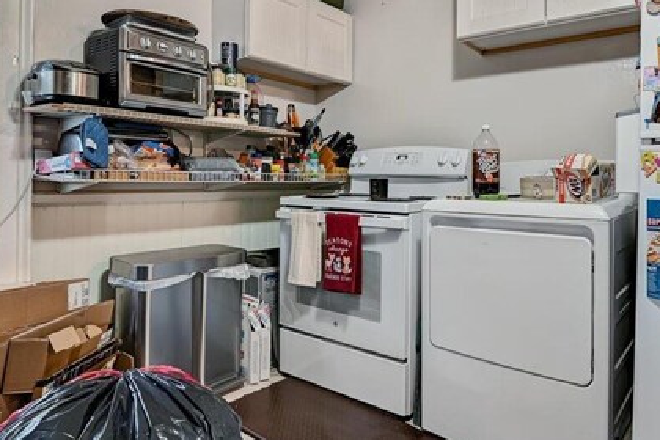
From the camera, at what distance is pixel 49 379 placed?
1.90 m

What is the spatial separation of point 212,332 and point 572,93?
2.29 metres

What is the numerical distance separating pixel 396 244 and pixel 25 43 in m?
1.83

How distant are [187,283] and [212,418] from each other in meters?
1.28

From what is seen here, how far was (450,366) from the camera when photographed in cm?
196

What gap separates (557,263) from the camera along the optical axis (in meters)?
1.63

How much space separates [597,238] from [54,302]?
217cm

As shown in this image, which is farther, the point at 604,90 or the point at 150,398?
the point at 604,90

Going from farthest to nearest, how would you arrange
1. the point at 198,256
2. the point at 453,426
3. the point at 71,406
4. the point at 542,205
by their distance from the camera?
the point at 198,256 > the point at 453,426 > the point at 542,205 > the point at 71,406

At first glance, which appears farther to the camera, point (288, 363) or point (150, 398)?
point (288, 363)

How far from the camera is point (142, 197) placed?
8.40 feet

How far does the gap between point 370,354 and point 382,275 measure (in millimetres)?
394

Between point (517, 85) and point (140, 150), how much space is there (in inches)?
81.5

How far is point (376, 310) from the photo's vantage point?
2244 millimetres

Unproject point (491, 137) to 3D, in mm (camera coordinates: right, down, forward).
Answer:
(968, -495, 2669)

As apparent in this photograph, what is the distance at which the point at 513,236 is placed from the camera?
173 cm

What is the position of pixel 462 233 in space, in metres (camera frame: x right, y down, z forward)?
(0.55, 0.05, 1.88)

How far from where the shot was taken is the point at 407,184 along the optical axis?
282 cm

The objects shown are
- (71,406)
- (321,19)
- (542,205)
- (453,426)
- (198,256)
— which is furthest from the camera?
(321,19)

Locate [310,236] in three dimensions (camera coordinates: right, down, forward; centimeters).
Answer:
(-9, 8, 239)

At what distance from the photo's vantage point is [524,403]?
175 centimetres

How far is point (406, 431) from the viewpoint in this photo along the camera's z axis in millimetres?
2128
